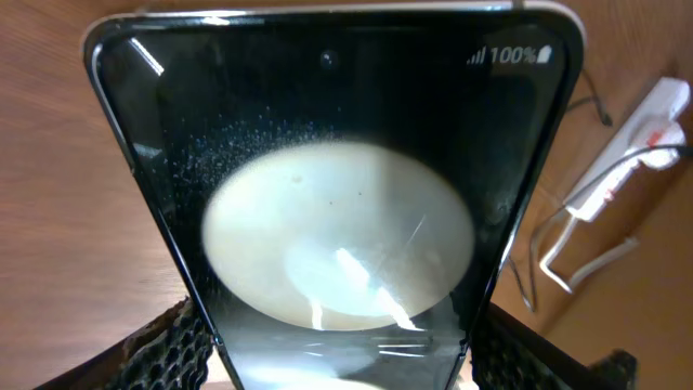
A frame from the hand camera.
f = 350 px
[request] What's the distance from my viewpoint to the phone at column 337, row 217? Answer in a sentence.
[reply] The phone at column 337, row 217 lies at roughly 69 mm from the camera.
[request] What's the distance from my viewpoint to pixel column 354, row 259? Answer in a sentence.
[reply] Pixel column 354, row 259 lies at roughly 74 mm from the camera.
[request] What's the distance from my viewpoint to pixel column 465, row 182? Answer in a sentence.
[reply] Pixel column 465, row 182 lies at roughly 63 mm from the camera.
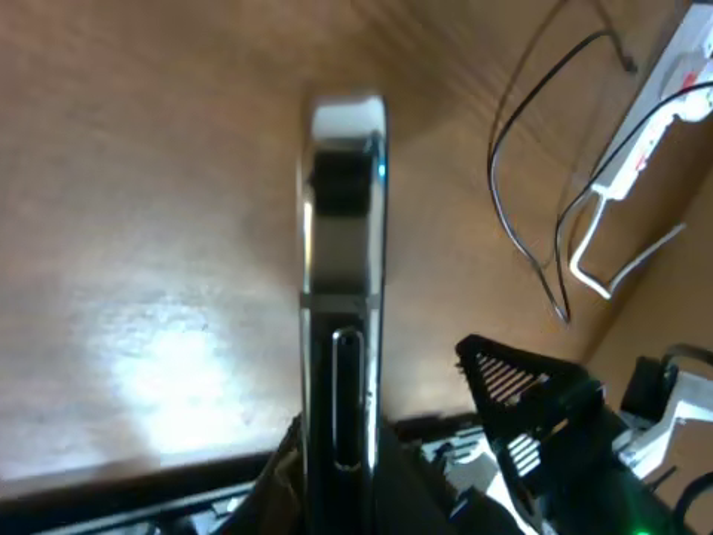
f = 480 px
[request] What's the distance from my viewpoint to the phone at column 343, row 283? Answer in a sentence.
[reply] The phone at column 343, row 283 lies at roughly 64 mm from the camera.
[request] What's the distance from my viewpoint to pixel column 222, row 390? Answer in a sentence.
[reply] Pixel column 222, row 390 lies at roughly 327 mm from the camera.
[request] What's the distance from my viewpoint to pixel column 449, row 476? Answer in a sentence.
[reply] Pixel column 449, row 476 lies at roughly 569 mm from the camera.
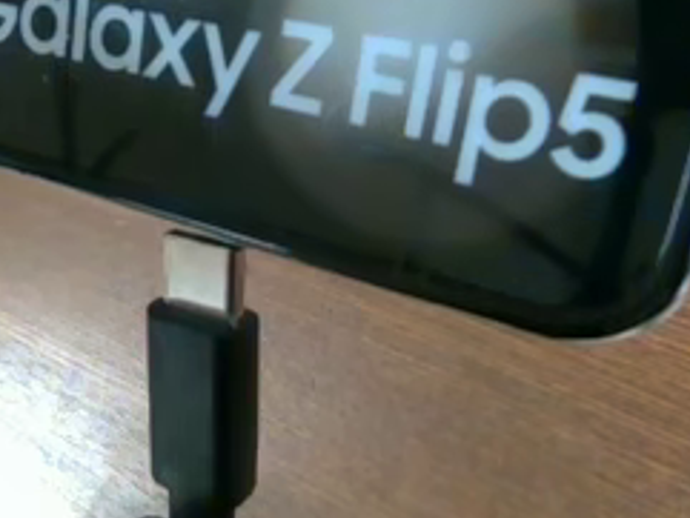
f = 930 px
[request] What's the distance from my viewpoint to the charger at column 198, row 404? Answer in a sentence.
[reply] The charger at column 198, row 404 lies at roughly 88 mm from the camera.
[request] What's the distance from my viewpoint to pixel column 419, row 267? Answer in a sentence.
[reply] Pixel column 419, row 267 lies at roughly 70 mm from the camera.
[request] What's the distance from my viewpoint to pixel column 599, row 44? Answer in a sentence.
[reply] Pixel column 599, row 44 lies at roughly 63 mm from the camera.
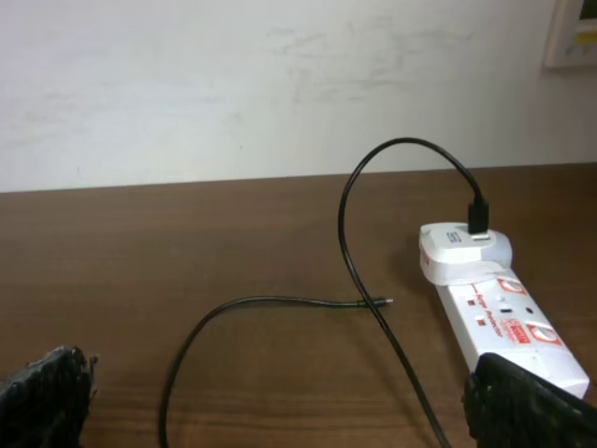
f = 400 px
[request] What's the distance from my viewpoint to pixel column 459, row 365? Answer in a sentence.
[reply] Pixel column 459, row 365 lies at roughly 302 mm from the camera.
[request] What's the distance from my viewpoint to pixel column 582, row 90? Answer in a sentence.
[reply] Pixel column 582, row 90 lies at roughly 561 mm from the camera.
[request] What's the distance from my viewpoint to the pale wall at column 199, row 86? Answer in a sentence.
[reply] The pale wall at column 199, row 86 lies at roughly 557 mm from the camera.
